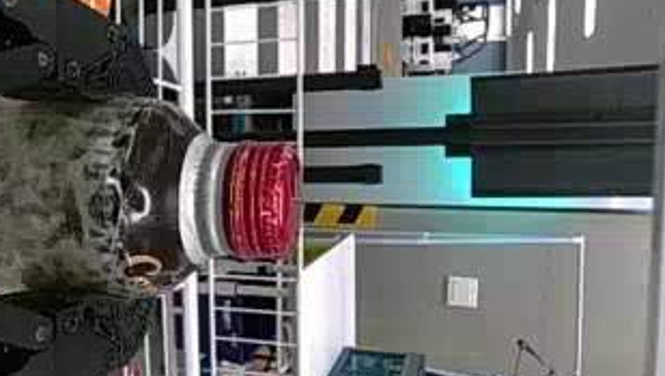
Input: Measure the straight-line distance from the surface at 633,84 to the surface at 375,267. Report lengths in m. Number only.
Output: 1.226
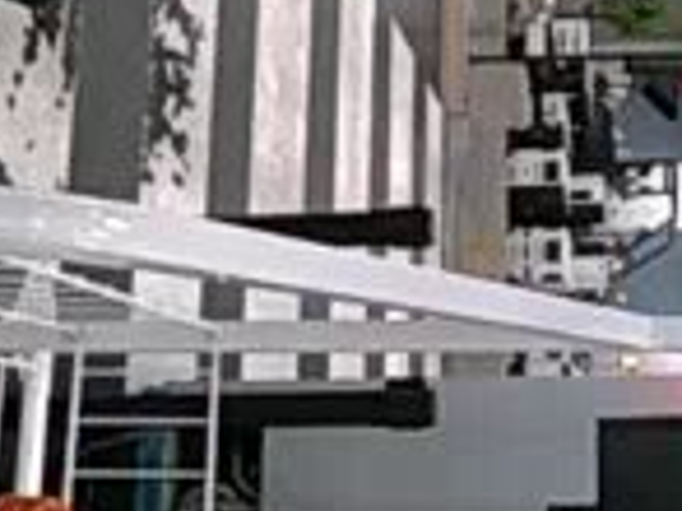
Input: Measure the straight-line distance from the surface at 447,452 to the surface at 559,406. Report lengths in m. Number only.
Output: 0.262
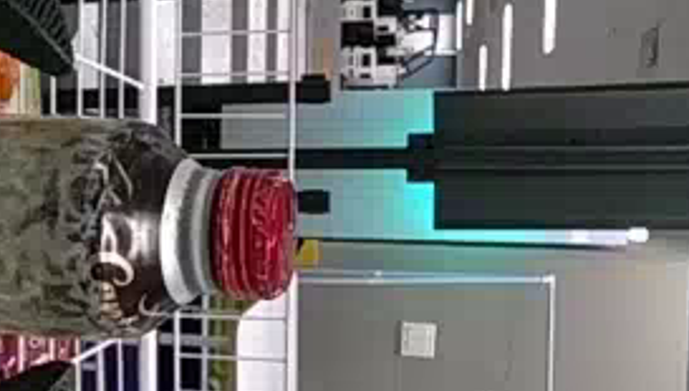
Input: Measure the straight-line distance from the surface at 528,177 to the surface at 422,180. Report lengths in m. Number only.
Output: 0.236
